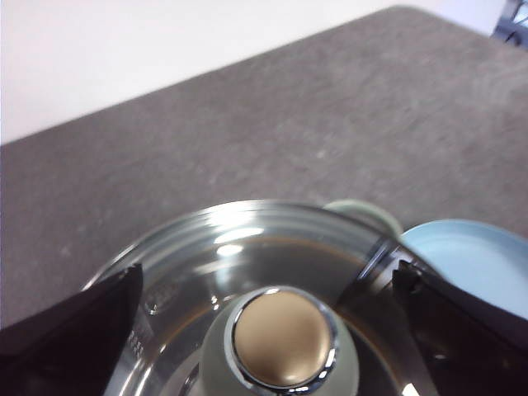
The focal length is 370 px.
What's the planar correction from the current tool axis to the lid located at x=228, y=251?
Go 30mm left and 56mm down.
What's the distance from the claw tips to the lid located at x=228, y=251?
It measures 135mm.
